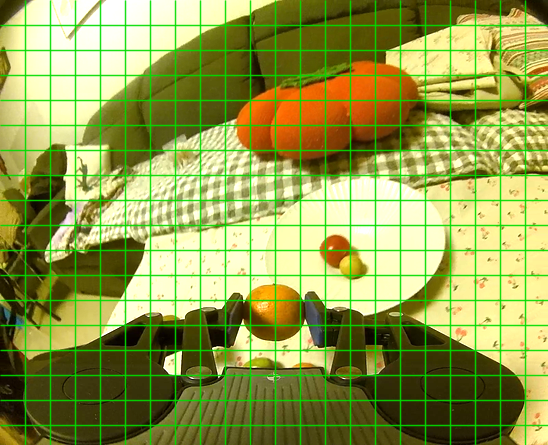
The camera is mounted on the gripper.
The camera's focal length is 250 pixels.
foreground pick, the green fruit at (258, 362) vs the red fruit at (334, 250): the green fruit
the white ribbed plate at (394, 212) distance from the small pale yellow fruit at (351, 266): 0.097 meters
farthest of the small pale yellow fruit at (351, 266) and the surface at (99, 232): the surface at (99, 232)
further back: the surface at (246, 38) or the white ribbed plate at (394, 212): the surface at (246, 38)
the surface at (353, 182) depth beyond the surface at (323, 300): 0.098 meters
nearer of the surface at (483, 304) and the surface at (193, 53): the surface at (483, 304)
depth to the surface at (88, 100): 1.093 meters
